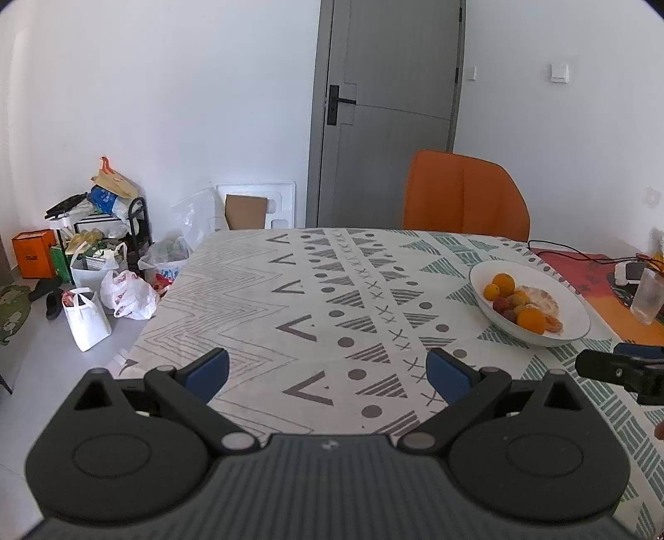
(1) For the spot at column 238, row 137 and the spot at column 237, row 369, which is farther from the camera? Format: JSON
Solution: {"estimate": "spot at column 238, row 137"}
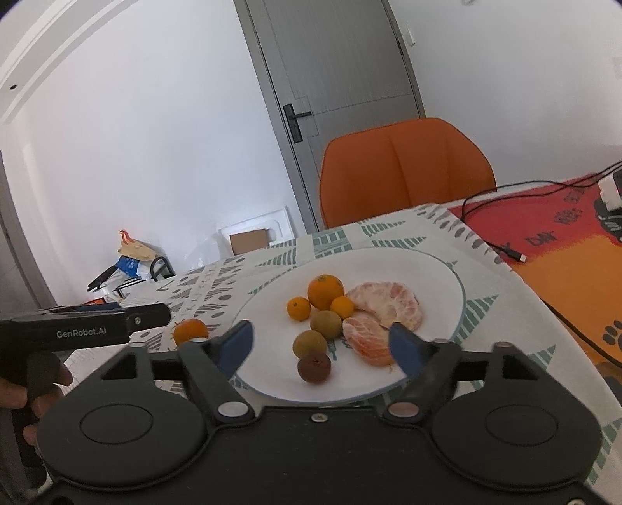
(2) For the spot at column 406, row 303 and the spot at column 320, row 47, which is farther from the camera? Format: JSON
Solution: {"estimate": "spot at column 320, row 47"}
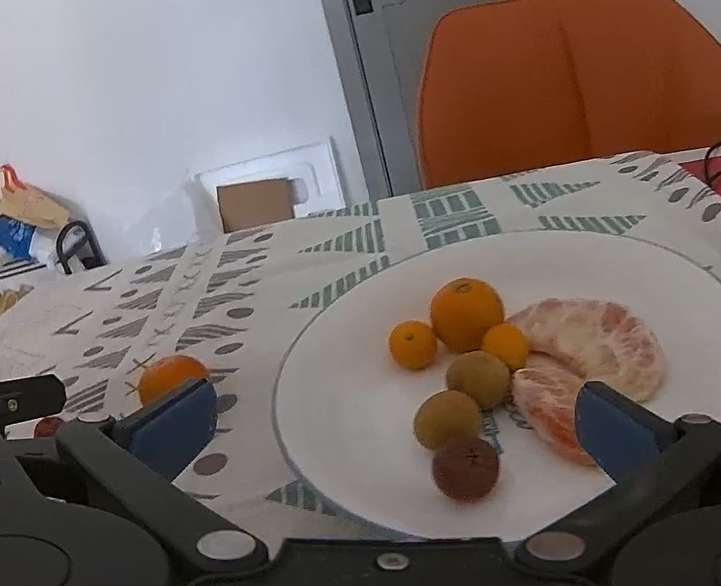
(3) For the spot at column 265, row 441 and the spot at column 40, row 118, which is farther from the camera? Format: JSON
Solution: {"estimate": "spot at column 40, row 118"}
